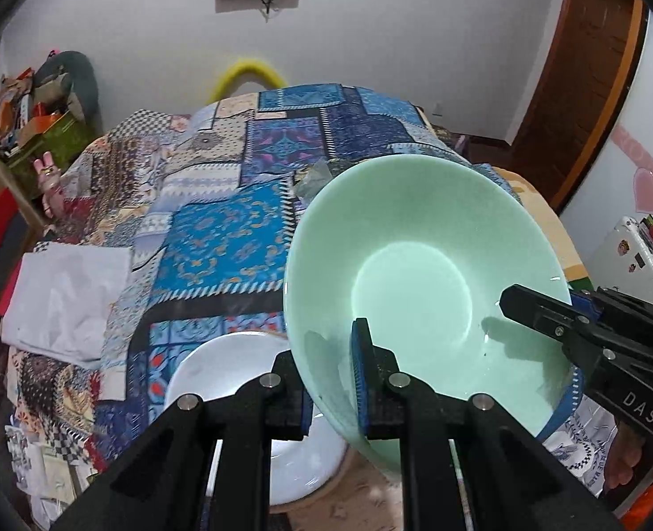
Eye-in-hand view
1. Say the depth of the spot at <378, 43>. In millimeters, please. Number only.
1138
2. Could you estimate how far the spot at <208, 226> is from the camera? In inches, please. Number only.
14.3
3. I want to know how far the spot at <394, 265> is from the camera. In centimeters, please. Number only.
14.3
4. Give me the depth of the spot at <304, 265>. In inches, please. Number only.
4.0
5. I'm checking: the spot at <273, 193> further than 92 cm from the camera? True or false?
false
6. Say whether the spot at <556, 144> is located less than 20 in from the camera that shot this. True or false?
false
